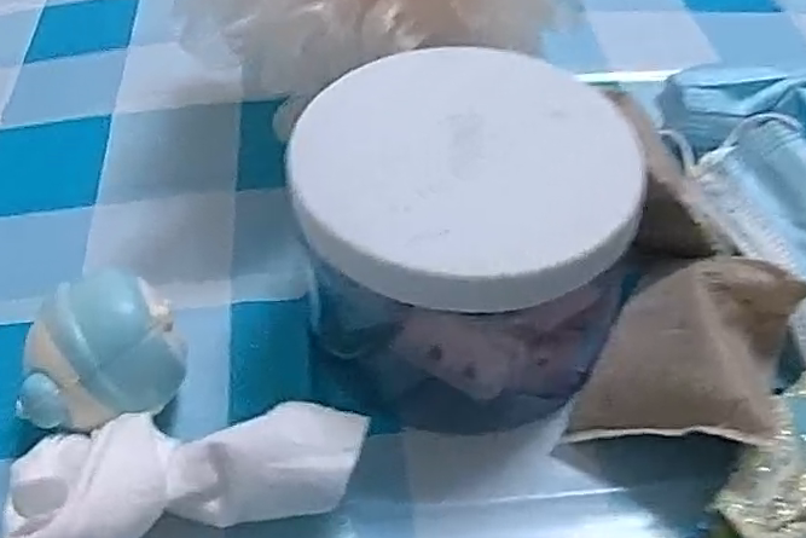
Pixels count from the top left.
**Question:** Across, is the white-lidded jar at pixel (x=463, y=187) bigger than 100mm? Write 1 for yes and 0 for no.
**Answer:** 0

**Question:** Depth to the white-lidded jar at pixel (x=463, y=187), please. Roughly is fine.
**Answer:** Roughly 23cm.

